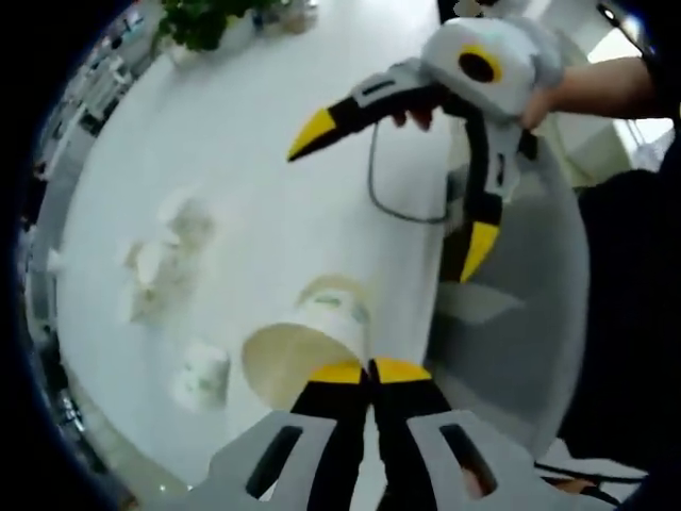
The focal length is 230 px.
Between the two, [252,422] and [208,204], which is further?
[208,204]

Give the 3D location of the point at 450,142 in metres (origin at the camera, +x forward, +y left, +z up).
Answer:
(0.321, -0.146, 0.200)

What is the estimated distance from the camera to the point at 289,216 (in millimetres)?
280

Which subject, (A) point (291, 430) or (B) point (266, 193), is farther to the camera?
(B) point (266, 193)

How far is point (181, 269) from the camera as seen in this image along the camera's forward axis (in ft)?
0.714

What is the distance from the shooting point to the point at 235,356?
0.248 m

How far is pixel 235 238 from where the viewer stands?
26.9cm

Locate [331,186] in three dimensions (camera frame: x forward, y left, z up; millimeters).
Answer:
(291, 43, 101)

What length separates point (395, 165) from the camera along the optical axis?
0.304 m

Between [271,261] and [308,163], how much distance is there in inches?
5.72

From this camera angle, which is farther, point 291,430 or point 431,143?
point 431,143

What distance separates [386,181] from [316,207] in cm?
10.2

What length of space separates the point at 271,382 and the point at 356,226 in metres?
0.222

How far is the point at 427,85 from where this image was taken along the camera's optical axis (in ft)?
0.402

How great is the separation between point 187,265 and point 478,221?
325 millimetres

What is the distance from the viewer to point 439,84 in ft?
0.393

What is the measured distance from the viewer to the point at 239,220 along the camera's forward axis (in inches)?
10.75
